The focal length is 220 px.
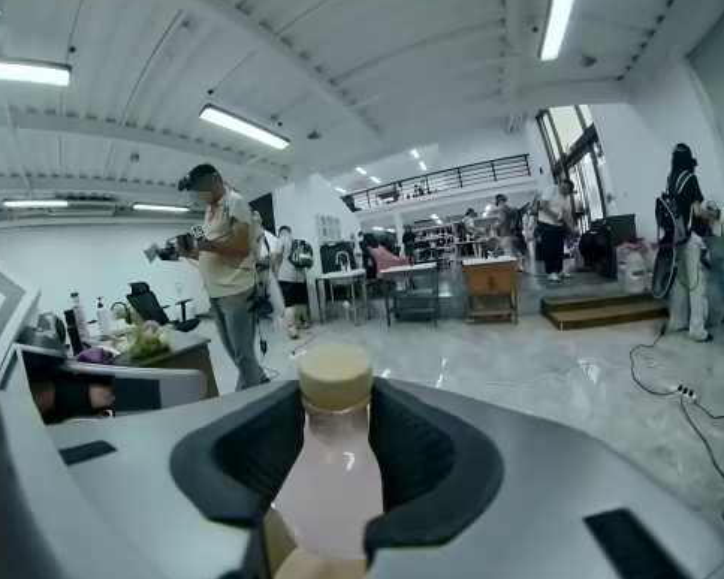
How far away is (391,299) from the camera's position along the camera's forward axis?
131.71 inches

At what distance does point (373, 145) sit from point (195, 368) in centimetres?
350.0

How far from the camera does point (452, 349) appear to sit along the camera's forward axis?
208.2 centimetres

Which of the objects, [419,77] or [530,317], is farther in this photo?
[530,317]

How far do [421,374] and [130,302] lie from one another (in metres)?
3.112

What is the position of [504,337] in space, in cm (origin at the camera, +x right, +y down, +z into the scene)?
(144.9, 50.3, 211.1)

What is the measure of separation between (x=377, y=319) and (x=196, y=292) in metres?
4.385

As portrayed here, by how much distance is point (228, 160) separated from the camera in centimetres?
259.1

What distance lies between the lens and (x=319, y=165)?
335.3cm

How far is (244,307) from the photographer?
1248mm

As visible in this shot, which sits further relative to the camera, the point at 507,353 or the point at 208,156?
the point at 208,156

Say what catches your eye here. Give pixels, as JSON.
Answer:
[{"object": "single small container", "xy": [331, 481]}]

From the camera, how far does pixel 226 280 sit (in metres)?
1.176

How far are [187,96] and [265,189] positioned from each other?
2.567 metres

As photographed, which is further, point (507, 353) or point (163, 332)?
point (507, 353)

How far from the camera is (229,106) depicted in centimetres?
170.1

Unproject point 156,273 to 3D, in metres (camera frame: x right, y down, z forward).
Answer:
(-4.386, -0.257, 3.689)

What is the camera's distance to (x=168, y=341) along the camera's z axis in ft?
1.914
